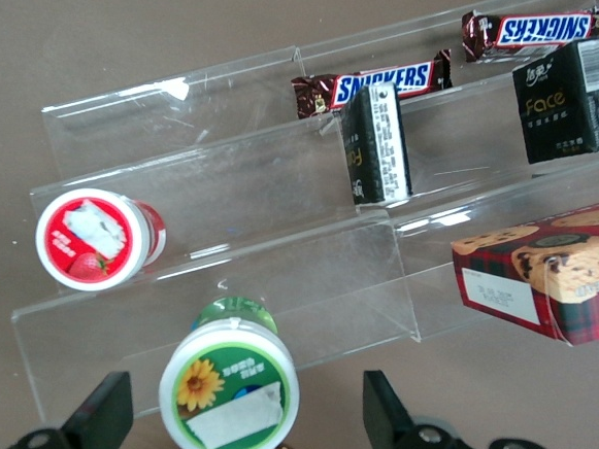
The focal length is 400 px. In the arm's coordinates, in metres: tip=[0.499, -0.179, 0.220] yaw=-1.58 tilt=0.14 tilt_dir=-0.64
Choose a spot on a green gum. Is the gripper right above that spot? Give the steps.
Green gum: at (228, 388)
Spot straight below the gripper: (248, 375)
Offset right in the picture ≈ -0.008 m
Offset up in the picture ≈ -0.004 m
Picture right, in the arm's axes = (cos(yaw), sin(yaw)) = (cos(-1.58), sin(-1.58)) = (-0.009, -1.000)
Picture up, in the arm's axes = (-sin(yaw), cos(yaw)) = (1.000, -0.009)
Move = offset right × picture right + offset up × picture up = -0.008 × (-0.009, -1.000) + (-0.004) × (1.000, -0.009) = (-0.004, 0.008) m
Goal = tip + move = (0.499, -0.179) + (-0.004, 0.008) = (0.495, -0.171) m
Length of the move = √((-0.004)² + 0.008²) = 0.009 m
Lined up (within 0.02 m)? 0.009 < 0.02, so yes
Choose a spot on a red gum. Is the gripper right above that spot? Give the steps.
Red gum: at (96, 240)
Spot straight below the gripper: (248, 375)
Offset right in the picture ≈ -0.078 m
Offset up in the picture ≈ 0.054 m
Picture right, in the arm's axes = (cos(yaw), sin(yaw)) = (cos(-1.58), sin(-1.58)) = (-0.009, -1.000)
Picture up, in the arm's axes = (-sin(yaw), cos(yaw)) = (1.000, -0.009)
Move = offset right × picture right + offset up × picture up = -0.078 × (-0.009, -1.000) + 0.054 × (1.000, -0.009) = (0.055, 0.078) m
Goal = tip + move = (0.499, -0.179) + (0.055, 0.078) = (0.554, -0.101) m
Length of the move = √(0.055² + 0.078²) = 0.095 m
Lined up (within 0.02 m)? 0.095 ≥ 0.02, so no
